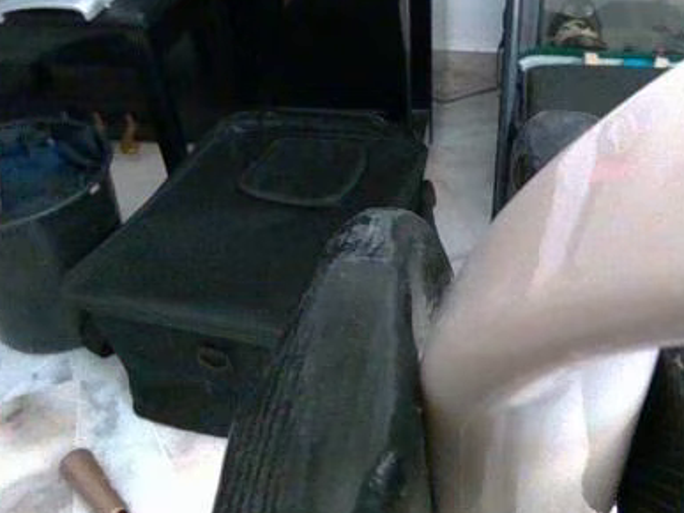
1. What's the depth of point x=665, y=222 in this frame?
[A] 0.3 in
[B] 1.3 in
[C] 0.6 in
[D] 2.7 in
D
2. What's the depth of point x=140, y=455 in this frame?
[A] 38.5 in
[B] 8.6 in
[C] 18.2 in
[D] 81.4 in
A
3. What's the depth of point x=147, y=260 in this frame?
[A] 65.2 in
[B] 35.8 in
B
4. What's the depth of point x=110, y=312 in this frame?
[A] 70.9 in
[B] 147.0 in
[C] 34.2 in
C
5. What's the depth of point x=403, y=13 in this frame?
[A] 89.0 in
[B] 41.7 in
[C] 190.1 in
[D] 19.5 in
B
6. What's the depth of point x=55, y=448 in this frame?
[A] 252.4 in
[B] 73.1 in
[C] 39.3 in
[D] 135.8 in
C
